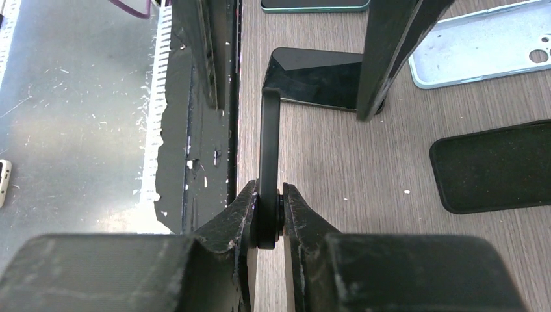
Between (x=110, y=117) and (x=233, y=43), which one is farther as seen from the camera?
(x=110, y=117)

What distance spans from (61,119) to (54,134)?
2.6cm

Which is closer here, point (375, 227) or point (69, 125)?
point (375, 227)

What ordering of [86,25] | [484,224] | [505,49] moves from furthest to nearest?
[86,25]
[505,49]
[484,224]

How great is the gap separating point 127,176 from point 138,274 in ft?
1.33

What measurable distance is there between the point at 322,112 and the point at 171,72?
9.06 inches

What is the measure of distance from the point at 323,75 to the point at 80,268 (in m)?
0.33

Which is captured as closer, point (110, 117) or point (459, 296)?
point (459, 296)

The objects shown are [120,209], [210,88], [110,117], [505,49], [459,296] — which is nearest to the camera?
[459,296]

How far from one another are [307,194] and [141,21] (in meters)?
0.39

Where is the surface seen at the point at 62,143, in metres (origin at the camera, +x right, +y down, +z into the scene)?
(-0.337, -0.020, 0.435)

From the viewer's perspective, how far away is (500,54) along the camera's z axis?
29.0 cm

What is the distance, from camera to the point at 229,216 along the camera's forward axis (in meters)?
0.10

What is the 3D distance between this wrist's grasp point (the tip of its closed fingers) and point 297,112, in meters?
0.21

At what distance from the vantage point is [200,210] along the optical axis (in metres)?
0.35

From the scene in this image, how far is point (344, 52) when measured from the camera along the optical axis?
34.1 centimetres

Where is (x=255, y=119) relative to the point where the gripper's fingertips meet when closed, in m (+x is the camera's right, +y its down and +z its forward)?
(-0.024, -0.064, 0.206)

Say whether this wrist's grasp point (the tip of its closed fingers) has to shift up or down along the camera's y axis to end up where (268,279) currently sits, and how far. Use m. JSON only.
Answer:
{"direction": "down", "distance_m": 0.117}

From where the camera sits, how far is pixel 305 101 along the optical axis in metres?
0.33

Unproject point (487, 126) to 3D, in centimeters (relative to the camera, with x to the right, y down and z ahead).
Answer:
(21.2, -3.1, 28.1)

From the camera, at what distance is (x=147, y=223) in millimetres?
361

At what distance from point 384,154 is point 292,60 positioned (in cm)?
16.1

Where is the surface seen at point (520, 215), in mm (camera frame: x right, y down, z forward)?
(225, 54, 257)

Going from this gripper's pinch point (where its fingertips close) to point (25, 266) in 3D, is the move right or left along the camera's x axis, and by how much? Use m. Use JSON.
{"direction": "left", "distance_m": 0.026}

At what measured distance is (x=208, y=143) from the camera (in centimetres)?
36.6

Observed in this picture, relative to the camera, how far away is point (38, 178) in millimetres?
432

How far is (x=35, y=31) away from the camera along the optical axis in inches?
20.52
